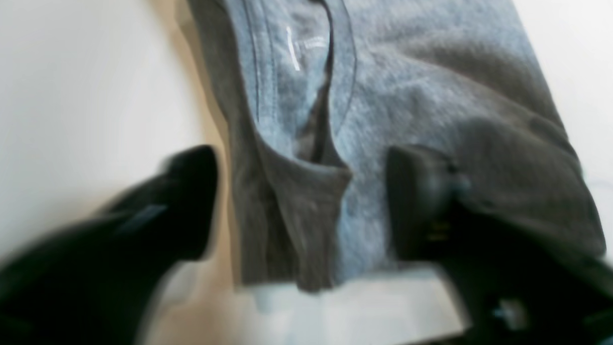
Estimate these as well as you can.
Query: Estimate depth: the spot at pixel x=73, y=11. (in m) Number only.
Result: 0.192
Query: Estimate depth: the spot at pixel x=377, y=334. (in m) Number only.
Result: 0.153
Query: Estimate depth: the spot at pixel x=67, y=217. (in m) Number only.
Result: 0.158
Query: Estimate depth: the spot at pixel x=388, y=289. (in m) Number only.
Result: 0.161
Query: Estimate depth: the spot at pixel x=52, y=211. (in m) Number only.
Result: 0.157
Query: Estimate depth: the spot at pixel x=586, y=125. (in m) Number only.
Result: 0.199
